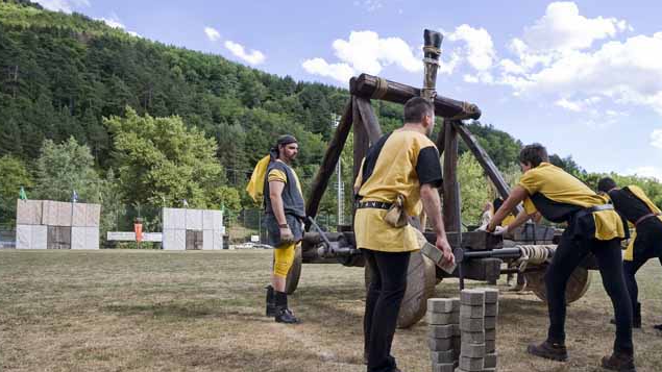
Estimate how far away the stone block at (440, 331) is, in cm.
252.5
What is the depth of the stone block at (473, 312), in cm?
240.6
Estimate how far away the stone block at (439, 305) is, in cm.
255.1
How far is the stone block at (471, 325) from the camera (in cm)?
239.6
